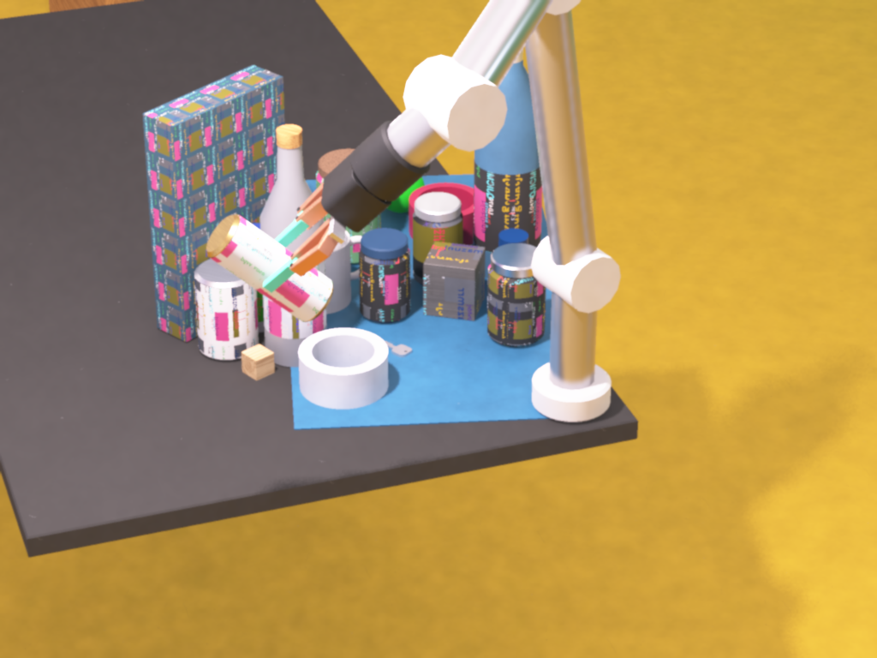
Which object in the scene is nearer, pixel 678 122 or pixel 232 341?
pixel 232 341

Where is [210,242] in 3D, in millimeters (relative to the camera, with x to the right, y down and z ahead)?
(-236, -90, 2407)

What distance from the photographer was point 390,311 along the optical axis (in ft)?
9.544

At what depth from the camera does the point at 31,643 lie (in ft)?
11.532

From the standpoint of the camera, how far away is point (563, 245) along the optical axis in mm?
2624

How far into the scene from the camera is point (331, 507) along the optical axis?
3819mm

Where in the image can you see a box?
(454,280)

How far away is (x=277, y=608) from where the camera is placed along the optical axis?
11.774 ft

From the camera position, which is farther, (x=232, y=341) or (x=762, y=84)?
(x=762, y=84)

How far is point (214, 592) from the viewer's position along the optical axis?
3623 millimetres

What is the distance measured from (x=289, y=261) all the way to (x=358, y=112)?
3.620ft

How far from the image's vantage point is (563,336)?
8.831 feet

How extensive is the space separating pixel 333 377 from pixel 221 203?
277mm

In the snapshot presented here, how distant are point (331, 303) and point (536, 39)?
59.1 cm

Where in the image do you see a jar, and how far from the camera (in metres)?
[515,297], 2.833 metres

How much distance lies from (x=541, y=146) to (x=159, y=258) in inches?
21.77

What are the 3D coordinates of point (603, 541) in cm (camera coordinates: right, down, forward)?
(26.5, 34.1, 374.2)

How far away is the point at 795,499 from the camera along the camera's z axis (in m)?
3.842

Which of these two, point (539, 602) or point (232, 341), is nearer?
point (232, 341)
